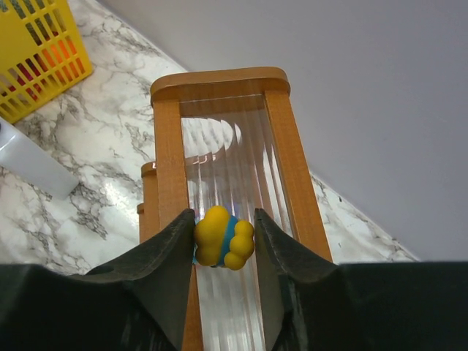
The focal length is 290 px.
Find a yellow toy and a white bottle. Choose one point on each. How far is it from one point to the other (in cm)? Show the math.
Yellow toy: at (223, 237), depth ≈ 13.4 cm
White bottle: at (22, 156), depth ≈ 36.7 cm
Difference in the image plane ≈ 27.6 cm
Depth difference = 36.7 − 13.4 = 23.3 cm
Distance = √(difference in the image plane² + depth difference²) = √(27.6² + 23.3²) = 36.1 cm
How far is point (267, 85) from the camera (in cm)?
22.1
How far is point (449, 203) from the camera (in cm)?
36.0
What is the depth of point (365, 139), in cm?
38.8
